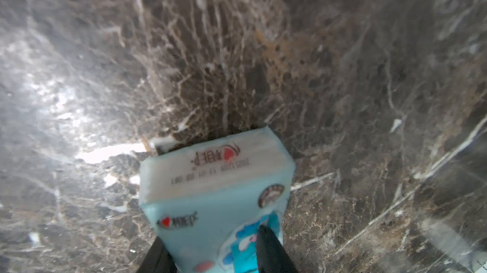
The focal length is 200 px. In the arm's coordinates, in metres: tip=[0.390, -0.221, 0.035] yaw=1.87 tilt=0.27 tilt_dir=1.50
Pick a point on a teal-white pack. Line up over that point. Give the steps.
Teal-white pack: pixel (214, 188)
Spot straight below the gripper: (222, 236)
Offset right in the picture ~ -0.005 m
Offset up in the picture ~ 0.039 m
Picture right, in the arm's axes = (cos(yaw), sin(yaw)) = (cos(1.87), sin(1.87)) = (-0.295, 0.956)
Picture up, in the arm's axes = (-sin(yaw), cos(yaw)) = (-0.956, -0.295)
Move = offset right * picture right + offset up * picture up = -0.005 * (-0.295, 0.956) + 0.039 * (-0.956, -0.295) = (-0.036, -0.016) m
Goal = tip + move = (0.390, -0.221) + (-0.036, -0.016) = (0.354, -0.237) m
Length of the move = sqrt((-0.036)**2 + (-0.016)**2) = 0.039 m
Lined up before the move (within 0.02 m)? 0.039 >= 0.02, so no
